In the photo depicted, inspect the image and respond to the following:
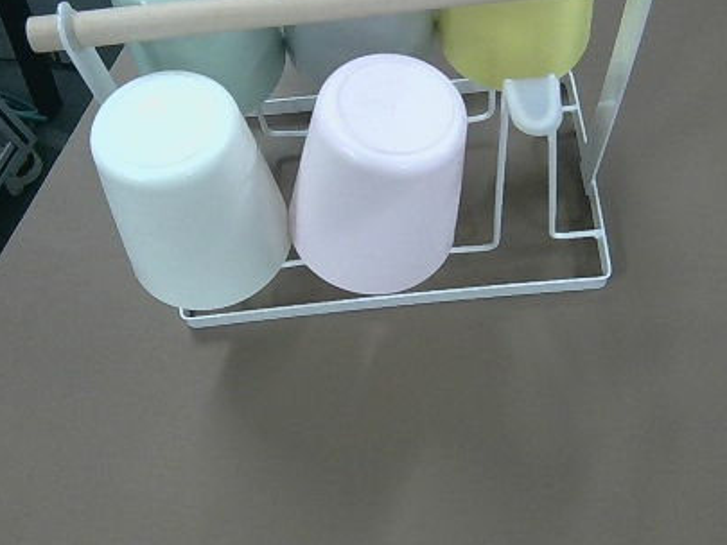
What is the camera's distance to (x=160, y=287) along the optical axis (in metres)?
0.360

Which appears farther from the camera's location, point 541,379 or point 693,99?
point 693,99

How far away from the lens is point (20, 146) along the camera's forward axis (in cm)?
138.2

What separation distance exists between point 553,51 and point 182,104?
0.174m

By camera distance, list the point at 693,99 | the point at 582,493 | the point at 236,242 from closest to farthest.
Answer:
the point at 236,242, the point at 582,493, the point at 693,99

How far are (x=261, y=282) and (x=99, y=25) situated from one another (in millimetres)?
122

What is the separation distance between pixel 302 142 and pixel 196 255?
173 millimetres

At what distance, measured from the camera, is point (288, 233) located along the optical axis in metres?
0.369

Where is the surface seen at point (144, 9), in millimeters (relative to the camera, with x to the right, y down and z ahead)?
(-82, -99, 314)

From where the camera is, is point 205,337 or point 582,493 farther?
point 205,337

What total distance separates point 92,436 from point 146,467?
3.4 centimetres

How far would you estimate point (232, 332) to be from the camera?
1.475 ft

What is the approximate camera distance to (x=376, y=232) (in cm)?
32.8

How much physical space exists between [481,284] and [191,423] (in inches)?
6.68

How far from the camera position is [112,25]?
12.31 inches

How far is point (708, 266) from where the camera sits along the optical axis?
0.440 metres

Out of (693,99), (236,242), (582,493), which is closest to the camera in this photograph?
(236,242)

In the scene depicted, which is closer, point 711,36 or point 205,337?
point 205,337

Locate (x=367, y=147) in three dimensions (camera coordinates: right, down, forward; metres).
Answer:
(0.001, -0.045, 0.299)

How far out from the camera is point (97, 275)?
0.468 m

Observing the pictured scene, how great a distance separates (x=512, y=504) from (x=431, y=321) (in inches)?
3.97

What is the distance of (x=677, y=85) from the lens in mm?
481

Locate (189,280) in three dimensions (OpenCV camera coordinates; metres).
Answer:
(-0.072, 0.003, 0.347)
